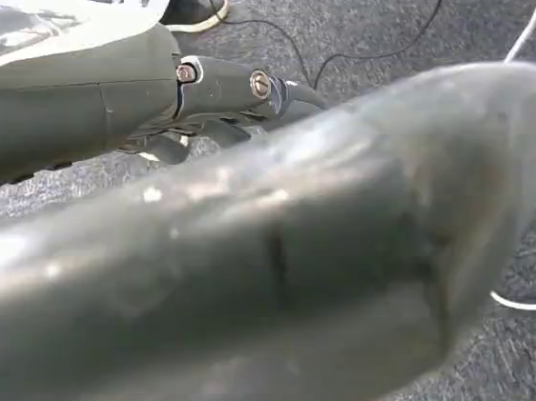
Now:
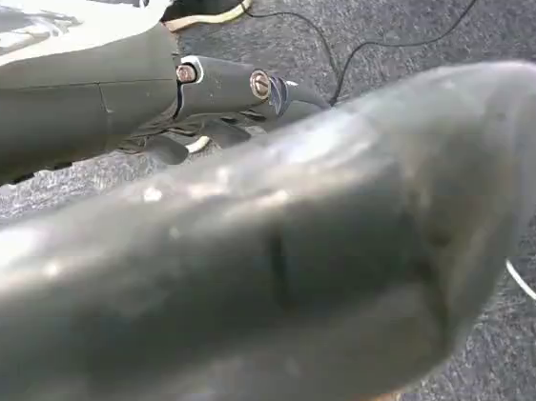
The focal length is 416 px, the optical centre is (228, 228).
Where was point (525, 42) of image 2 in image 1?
[487, 53]
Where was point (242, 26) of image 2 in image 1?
[219, 35]
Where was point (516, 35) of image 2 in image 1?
[479, 46]
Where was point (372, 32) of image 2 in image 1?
[343, 42]
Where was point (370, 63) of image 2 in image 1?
[342, 72]
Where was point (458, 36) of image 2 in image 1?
[424, 47]
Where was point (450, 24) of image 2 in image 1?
[416, 35]
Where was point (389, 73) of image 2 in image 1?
[360, 82]
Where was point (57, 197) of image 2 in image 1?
[35, 205]
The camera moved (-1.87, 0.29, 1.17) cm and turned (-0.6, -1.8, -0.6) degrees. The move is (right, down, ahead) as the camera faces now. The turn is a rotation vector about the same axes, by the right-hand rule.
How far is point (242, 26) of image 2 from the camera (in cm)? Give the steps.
In image 1: (219, 35)
Lens distortion: small
With the camera's turn undone = (219, 35) rotated by (0.6, 1.8, 0.6) degrees = (234, 30)
Shift in x = 234 - 242 = -8 px, too small to triangulate
Estimated depth ≈ 85.9 cm
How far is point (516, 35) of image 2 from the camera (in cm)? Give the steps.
In image 1: (479, 46)
Lens distortion: small
With the camera's turn undone = (479, 46) rotated by (0.6, 1.8, 0.6) degrees = (500, 40)
Shift in x = 500 - 516 = -16 px
Pixels from centre = 500 - 228 = 272 px
Depth = (focal length × move right - pixels from centre × move ahead) / shift = (416 × (-1.87) - 272 × 1.17) / (-16) = (-777.92 - 318.24) / (-16) = -1096.16 / (-16) = 68.5 cm
